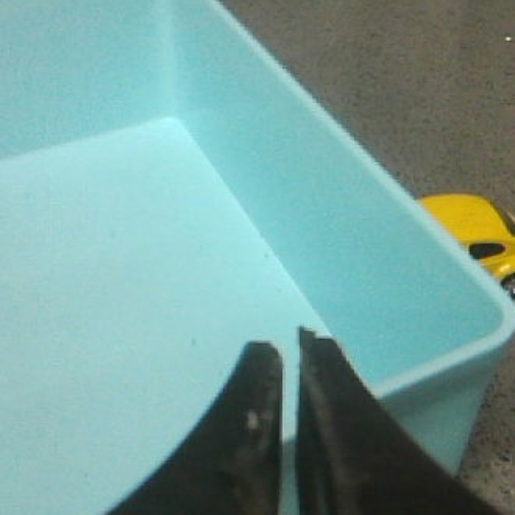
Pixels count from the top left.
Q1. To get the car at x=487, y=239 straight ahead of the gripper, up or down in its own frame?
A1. Down.

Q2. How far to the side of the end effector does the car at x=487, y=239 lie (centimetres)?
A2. Right by 9.4 cm.

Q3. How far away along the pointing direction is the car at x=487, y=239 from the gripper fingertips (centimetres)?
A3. Approx. 22.4 cm.

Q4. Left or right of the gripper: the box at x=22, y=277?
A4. Left.

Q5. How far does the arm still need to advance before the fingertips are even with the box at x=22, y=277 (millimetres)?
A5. Approx. 247 mm.

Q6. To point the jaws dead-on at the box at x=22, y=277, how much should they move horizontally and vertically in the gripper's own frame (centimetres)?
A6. Left by 12.6 cm and down by 8.9 cm.

